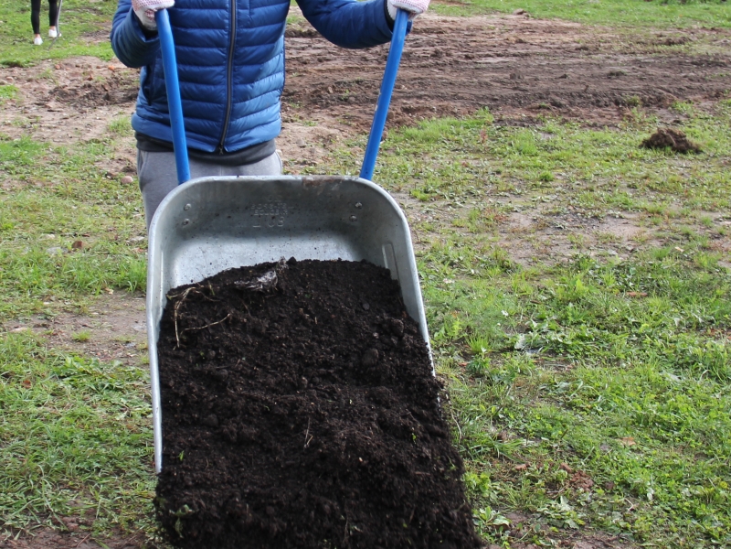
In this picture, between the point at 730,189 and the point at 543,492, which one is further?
the point at 730,189

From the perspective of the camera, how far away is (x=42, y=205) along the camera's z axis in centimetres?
569

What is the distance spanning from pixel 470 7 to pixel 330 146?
8957 mm

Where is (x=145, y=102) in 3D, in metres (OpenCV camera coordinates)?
(-0.63, -0.49, 2.81)

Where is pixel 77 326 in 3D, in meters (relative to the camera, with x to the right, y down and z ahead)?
(-1.22, 0.22, 4.20)

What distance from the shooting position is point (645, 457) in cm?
337

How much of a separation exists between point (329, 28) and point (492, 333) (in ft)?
5.57

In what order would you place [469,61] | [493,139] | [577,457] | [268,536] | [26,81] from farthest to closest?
[469,61], [26,81], [493,139], [577,457], [268,536]

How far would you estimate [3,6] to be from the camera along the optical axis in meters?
12.7

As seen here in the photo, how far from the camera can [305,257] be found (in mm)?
2897

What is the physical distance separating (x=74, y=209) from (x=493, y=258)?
2.39m

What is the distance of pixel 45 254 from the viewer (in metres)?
4.88

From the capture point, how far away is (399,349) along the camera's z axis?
2680mm

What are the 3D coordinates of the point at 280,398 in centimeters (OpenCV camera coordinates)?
(-22, 31, 253)

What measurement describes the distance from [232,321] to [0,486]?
3.35ft

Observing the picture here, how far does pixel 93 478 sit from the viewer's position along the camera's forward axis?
3174 millimetres

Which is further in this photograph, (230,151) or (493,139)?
(493,139)

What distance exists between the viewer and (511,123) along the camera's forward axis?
797 cm

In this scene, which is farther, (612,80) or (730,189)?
(612,80)

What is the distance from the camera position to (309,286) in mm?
2772

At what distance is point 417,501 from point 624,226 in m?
3.56

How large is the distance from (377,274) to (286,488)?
0.72 m

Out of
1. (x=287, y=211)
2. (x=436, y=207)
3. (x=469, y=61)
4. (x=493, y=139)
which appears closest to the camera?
(x=287, y=211)
